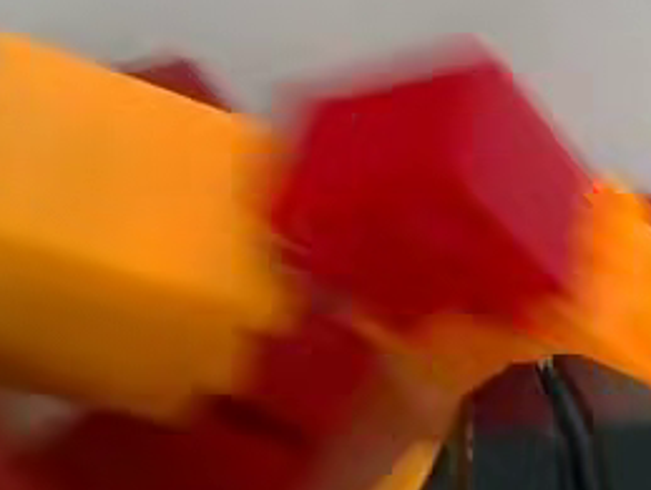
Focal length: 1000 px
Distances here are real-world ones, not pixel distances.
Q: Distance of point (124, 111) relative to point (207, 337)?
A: about 1.2 inches
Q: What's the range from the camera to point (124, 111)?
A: about 5.1 inches
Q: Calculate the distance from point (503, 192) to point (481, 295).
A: about 0.5 inches
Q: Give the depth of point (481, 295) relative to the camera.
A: about 4.6 inches
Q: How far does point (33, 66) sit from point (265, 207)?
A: about 1.4 inches
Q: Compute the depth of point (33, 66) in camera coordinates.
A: about 5.1 inches
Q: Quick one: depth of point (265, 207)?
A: about 4.7 inches
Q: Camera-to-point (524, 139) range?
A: about 4.5 inches
